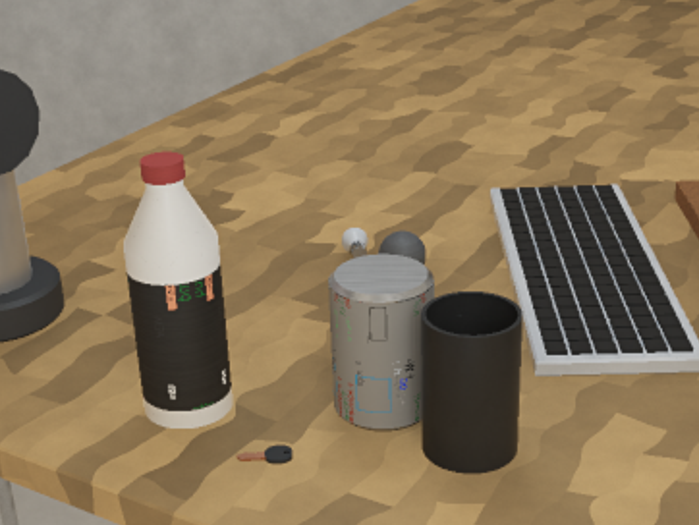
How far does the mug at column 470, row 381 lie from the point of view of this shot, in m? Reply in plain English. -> Approximately 0.792 m.
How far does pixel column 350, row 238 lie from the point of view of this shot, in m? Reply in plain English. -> Approximately 1.137 m.
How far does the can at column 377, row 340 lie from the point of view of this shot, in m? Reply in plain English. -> Approximately 0.838 m.
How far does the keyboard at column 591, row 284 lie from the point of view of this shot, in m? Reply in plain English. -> Approximately 1.039 m.
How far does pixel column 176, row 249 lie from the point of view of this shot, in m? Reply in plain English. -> Approximately 0.829 m.
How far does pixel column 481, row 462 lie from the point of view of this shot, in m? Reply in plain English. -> Approximately 0.819 m.
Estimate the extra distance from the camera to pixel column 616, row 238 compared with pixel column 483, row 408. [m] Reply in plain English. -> It's 0.329 m farther away.
